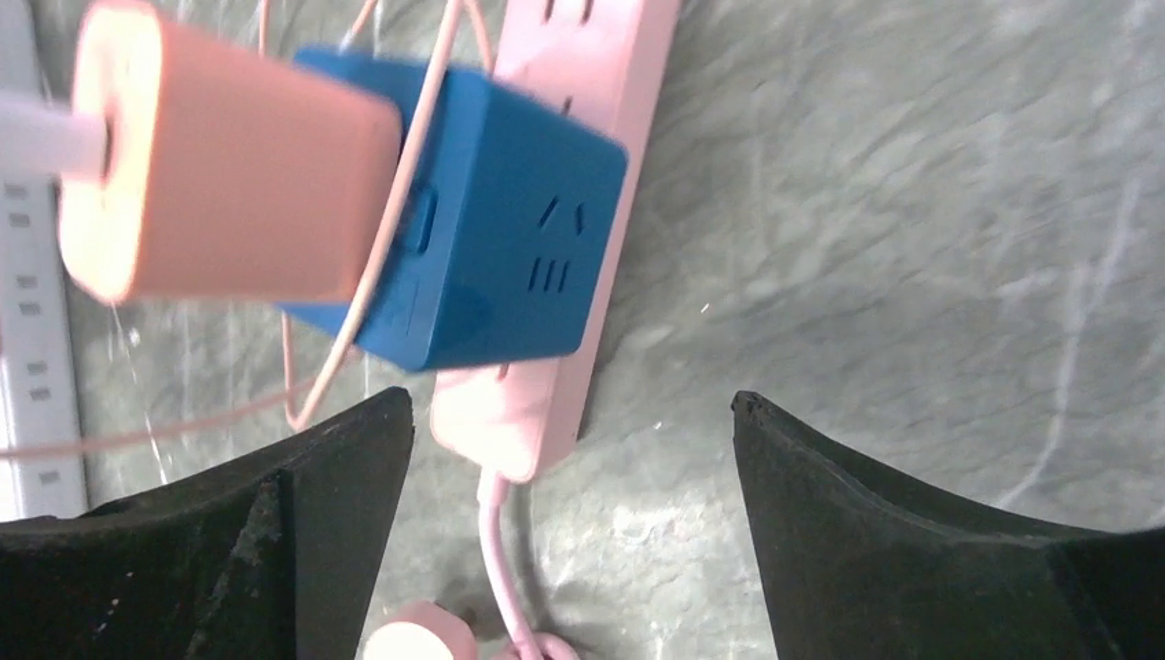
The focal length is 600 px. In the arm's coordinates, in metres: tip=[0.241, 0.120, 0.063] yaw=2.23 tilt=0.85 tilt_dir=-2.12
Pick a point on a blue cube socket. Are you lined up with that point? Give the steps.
Blue cube socket: at (495, 260)
Where the gripper would land, going straight down: (638, 369)
Error right in the image ≈ -0.009 m
Error up in the image ≈ 0.035 m
Image right, in the arm's axes = (cos(yaw), sin(yaw)) = (cos(2.23), sin(2.23)) = (-0.612, 0.790)
Image up, in the arm's axes = (-sin(yaw), cos(yaw)) = (-0.790, -0.612)
Move = error right × image right + error up × image up = -0.009 × (-0.612, 0.790) + 0.035 × (-0.790, -0.612) = (-0.022, -0.029) m
Target = tip + move = (0.241, 0.120) + (-0.022, -0.029) = (0.219, 0.091) m
Distance to move = √((-0.022)² + (-0.029)²) = 0.036 m
Lined up (within 0.02 m)? 0.036 ≥ 0.02, so no
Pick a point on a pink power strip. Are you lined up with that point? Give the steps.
Pink power strip: at (584, 48)
Where the gripper would land, going straight down: (638, 369)
Error right in the image ≈ -0.006 m
Error up in the image ≈ 0.095 m
Image right, in the arm's axes = (cos(yaw), sin(yaw)) = (cos(2.23), sin(2.23)) = (-0.612, 0.790)
Image up, in the arm's axes = (-sin(yaw), cos(yaw)) = (-0.790, -0.612)
Move = error right × image right + error up × image up = -0.006 × (-0.612, 0.790) + 0.095 × (-0.790, -0.612) = (-0.071, -0.063) m
Target = tip + move = (0.241, 0.120) + (-0.071, -0.063) = (0.170, 0.057) m
Distance to move = √((-0.071)² + (-0.063)²) = 0.095 m
Lined up (within 0.02 m)? 0.095 ≥ 0.02, so no
